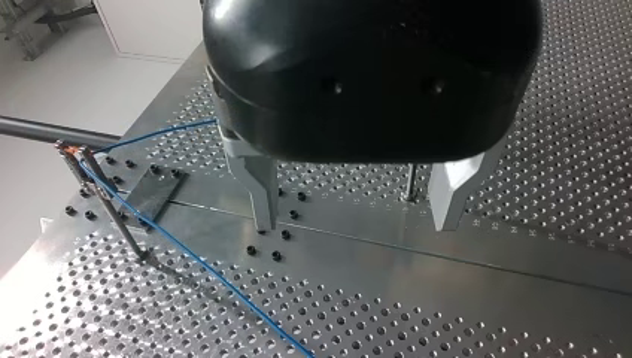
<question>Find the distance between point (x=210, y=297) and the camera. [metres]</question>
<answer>0.472</answer>
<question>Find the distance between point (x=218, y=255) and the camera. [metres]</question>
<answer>0.507</answer>
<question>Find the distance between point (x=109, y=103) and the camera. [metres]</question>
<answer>1.849</answer>
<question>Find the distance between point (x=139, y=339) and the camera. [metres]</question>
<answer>0.445</answer>
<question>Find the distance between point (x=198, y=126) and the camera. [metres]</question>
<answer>0.658</answer>
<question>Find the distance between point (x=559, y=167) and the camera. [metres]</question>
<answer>0.568</answer>
